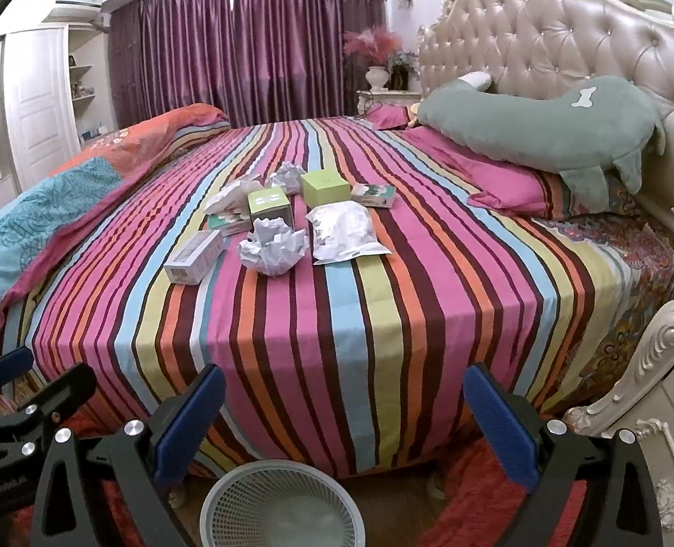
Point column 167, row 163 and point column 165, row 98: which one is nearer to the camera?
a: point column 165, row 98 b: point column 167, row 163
b
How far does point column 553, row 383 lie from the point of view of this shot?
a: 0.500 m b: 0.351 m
b
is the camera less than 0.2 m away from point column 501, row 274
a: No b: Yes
a
